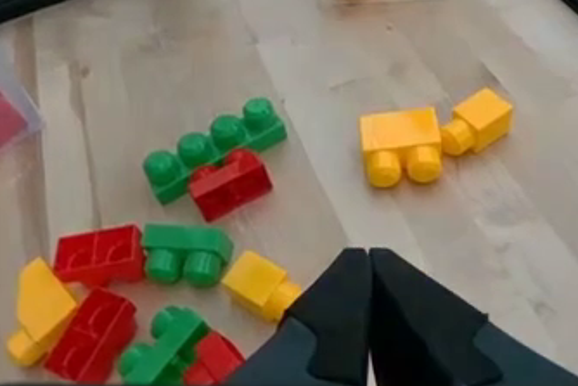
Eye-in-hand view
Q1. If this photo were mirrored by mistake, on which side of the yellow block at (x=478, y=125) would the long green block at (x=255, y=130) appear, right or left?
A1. Right.

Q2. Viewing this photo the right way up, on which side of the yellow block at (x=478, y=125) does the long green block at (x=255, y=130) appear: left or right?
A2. Left.

